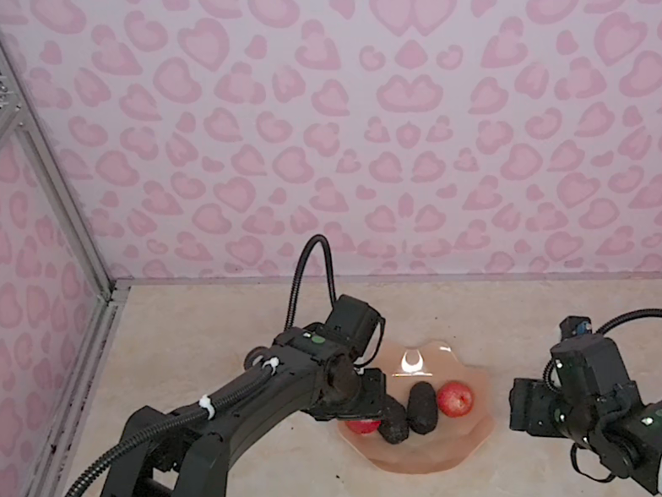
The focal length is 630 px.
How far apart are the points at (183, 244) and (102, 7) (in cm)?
43.2
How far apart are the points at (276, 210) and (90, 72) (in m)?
0.360
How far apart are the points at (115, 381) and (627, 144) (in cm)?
95.6
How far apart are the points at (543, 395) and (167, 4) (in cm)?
73.7
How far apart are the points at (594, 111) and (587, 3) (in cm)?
16.9
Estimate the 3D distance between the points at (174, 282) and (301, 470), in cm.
50.4
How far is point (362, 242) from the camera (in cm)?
120.6
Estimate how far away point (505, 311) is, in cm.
118.6
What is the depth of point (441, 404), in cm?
99.4
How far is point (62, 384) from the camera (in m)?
1.133
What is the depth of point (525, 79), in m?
0.968
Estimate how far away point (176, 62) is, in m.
0.940
